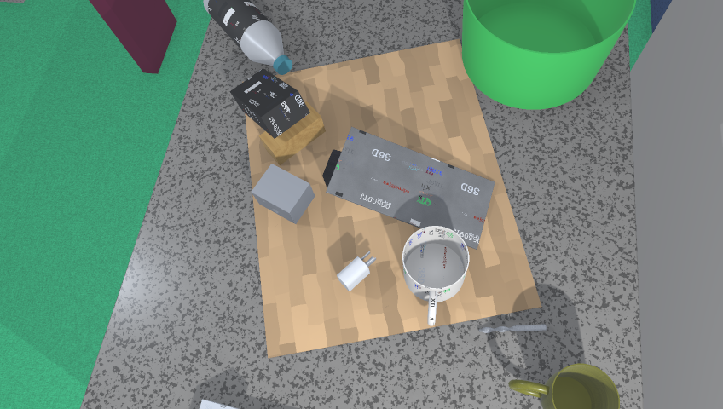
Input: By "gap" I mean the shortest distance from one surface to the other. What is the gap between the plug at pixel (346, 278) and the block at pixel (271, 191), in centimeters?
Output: 11.1
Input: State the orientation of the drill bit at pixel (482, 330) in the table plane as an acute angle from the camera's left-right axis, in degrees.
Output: 2
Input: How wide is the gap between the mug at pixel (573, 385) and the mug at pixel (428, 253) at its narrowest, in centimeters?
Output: 11.2
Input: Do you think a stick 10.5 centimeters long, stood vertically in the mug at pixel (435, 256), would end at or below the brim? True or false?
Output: false
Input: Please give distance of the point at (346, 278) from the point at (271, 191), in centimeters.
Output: 17.2
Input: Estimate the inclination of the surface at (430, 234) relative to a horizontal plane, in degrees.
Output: 90
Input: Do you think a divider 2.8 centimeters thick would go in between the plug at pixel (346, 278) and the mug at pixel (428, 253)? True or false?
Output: true
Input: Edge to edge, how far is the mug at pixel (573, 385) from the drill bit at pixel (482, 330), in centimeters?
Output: 5.9
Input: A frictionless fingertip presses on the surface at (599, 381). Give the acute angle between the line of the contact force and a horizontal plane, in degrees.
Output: 2
